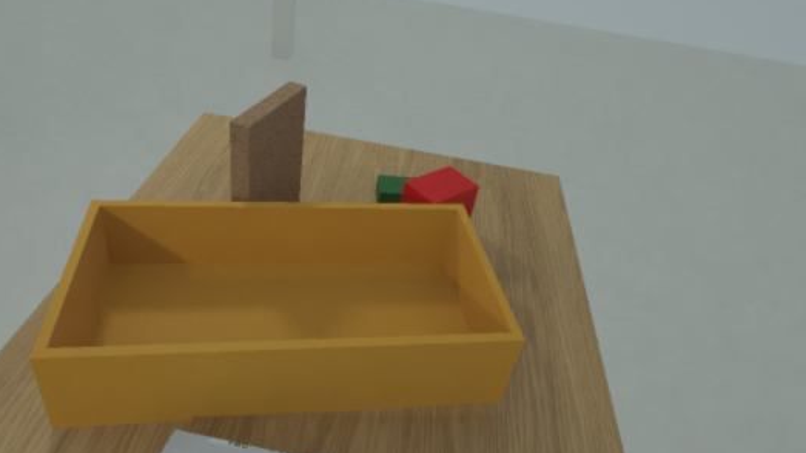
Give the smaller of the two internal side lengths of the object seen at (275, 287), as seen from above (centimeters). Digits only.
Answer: 16.6
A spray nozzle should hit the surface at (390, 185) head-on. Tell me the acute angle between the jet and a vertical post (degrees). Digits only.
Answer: 1
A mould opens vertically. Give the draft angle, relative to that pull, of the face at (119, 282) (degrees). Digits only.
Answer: 90
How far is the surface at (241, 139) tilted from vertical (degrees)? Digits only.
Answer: 0
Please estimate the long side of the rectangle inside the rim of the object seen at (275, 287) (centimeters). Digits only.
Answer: 34.5
